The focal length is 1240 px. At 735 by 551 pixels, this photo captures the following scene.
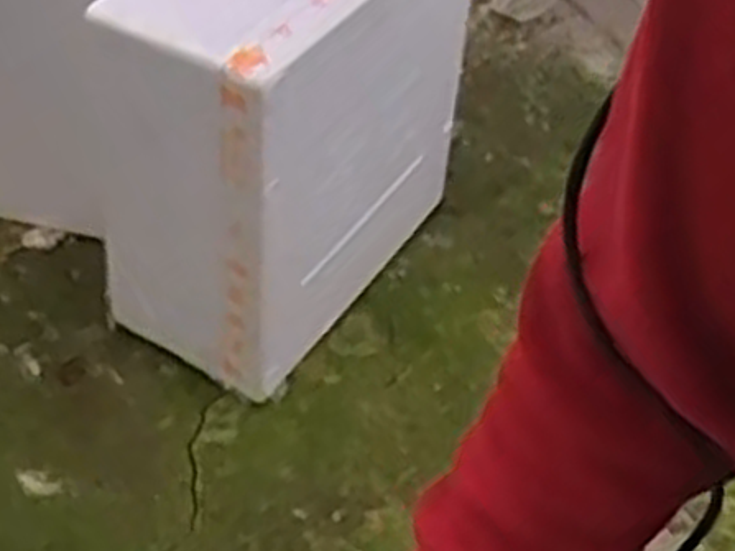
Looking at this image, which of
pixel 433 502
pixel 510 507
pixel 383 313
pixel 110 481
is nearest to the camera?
pixel 510 507

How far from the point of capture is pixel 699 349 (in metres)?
0.383

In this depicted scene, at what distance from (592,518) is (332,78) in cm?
89.9

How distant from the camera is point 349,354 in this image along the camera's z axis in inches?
63.90

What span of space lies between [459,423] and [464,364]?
0.300 feet

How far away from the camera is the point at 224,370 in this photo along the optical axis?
1.534 metres

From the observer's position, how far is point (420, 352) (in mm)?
1642

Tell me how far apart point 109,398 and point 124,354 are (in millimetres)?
73

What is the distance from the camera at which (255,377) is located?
153.1 cm

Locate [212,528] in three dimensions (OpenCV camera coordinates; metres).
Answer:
(-0.177, 0.289, 1.412)

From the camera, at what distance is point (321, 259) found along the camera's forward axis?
1498 millimetres

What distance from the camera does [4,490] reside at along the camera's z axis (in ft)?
4.672

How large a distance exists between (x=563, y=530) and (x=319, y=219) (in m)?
0.981

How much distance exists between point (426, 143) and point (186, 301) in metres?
0.383

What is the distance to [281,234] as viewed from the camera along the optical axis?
53.76 inches

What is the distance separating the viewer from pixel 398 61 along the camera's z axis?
145.6cm

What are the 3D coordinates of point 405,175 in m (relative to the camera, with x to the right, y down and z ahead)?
(0.049, -0.132, 1.632)

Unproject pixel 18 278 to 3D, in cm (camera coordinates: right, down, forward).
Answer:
(-47.5, 0.5, 166.5)

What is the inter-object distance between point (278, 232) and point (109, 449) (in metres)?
0.358

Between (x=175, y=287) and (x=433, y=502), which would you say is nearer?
(x=433, y=502)

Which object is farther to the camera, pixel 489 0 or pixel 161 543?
pixel 489 0

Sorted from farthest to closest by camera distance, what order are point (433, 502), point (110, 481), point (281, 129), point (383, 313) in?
point (383, 313), point (110, 481), point (281, 129), point (433, 502)

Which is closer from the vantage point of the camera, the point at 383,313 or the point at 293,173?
the point at 293,173
